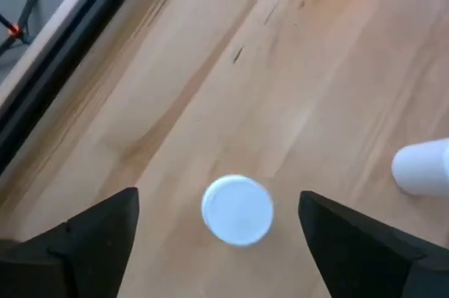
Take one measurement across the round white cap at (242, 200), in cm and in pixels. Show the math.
Real span ~ 3.5 cm
Opposite edges: (218, 237), (256, 181)
Span in the image = sqrt((256 - 218)**2 + (237 - 181)**2) = 68 px
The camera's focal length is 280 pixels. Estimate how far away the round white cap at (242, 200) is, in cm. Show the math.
Distance = focal length * real span / span in the image = 280 * 3.5 / 68 = 14.4 cm
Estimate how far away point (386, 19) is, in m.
0.23
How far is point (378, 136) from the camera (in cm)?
21.9
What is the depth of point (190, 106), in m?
0.22
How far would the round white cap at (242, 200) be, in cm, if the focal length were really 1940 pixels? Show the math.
Distance = focal length * real span / span in the image = 1940 * 3.5 / 68 = 99.9 cm
